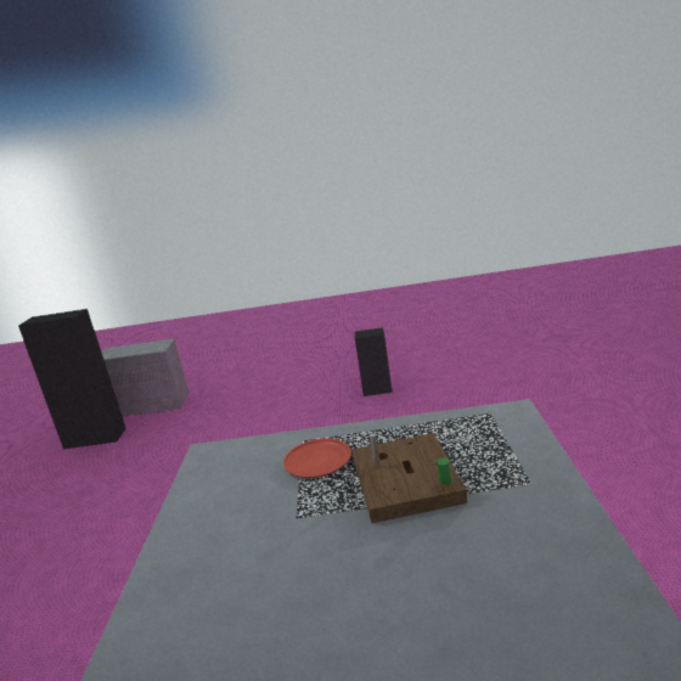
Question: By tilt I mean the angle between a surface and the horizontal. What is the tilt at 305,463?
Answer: Approx. 0°.

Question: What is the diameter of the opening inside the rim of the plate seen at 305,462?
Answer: Approx. 0.126 m.

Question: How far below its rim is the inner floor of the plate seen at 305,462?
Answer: Approx. 0.009 m.

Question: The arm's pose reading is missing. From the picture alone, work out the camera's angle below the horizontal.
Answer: Approx. 20°.

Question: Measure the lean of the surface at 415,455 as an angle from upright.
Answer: Approx. 89°.

